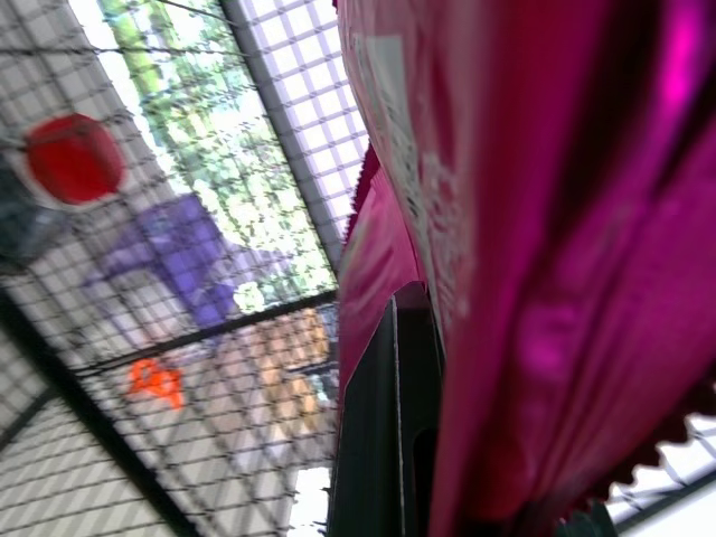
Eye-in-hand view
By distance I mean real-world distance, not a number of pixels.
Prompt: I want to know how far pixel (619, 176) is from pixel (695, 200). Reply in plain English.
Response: It's about 0.9 cm.

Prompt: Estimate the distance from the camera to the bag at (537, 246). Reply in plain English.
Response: Somewhere near 4.7 cm.

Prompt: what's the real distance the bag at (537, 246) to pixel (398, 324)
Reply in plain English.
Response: 3.7 cm or so.

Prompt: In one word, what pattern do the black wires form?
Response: Grid

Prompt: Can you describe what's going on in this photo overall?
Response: Shiny pink plastic packaging fills much of the right side, very close to the camera, with a black gripper part beside it. Behind it is a black wire grid, and through the grid you can see blurry red, purple and orange things. Bright greenery shows in the background near the top.

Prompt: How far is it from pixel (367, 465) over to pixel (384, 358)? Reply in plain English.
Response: My estimate is 1.8 cm.

